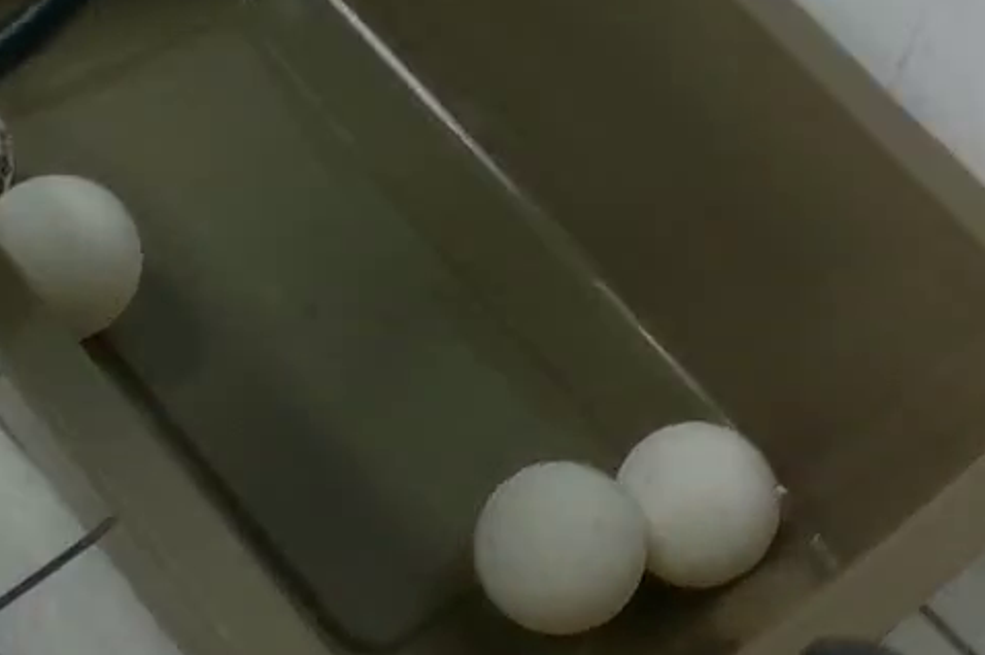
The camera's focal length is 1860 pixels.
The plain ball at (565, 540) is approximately 3.9 cm in width.
